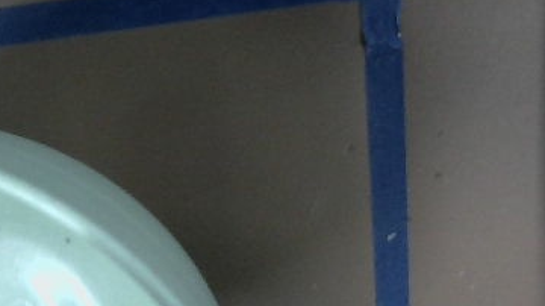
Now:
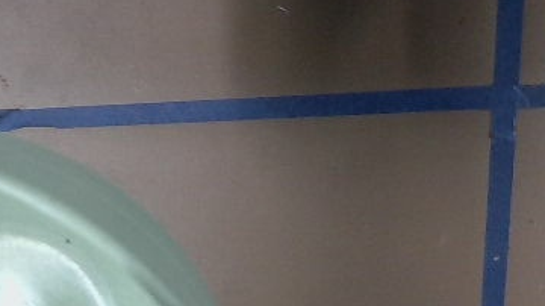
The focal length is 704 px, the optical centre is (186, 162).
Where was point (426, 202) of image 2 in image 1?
[275, 158]
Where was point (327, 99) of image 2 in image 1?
[99, 2]
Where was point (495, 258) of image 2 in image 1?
[390, 236]
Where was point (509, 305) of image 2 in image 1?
[417, 304]
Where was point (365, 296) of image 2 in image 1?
out of view
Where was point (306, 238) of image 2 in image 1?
hidden
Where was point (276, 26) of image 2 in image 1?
out of view
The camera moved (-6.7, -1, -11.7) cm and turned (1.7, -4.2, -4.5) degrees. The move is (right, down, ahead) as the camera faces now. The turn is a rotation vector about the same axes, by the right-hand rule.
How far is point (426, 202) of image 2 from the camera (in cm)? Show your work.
Same point in image 1: (275, 158)
Lens distortion: small
Without the rotation = (275, 158) rotated by (-1.7, 4.2, 4.5) degrees = (327, 188)
Shift in x = 327 - 426 = -99 px
Pixels from centre = 327 - 186 = 141 px
Depth = (focal length * move right - pixels from centre * move ahead) / shift = (704 * (-6.7) - 141 * (-11.7)) / (-99) = (-4716.8 - (-1649.7)) / (-99) = -3067.1 / (-99) = 31.0 cm
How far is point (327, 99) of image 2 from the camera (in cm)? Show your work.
Same point in image 1: (99, 2)
Lens distortion: small
Without the rotation = (99, 2) rotated by (-1.7, 4.2, 4.5) degrees = (163, 20)
Shift in x = 163 - 327 = -164 px
Pixels from centre = 163 - 186 = -23 px
Depth = (focal length * move right - pixels from centre * move ahead) / shift = (704 * (-6.7) - (-23) * (-11.7)) / (-164) = (-4716.8 - 269.1) / (-164) = -4985.9 / (-164) = 30.4 cm
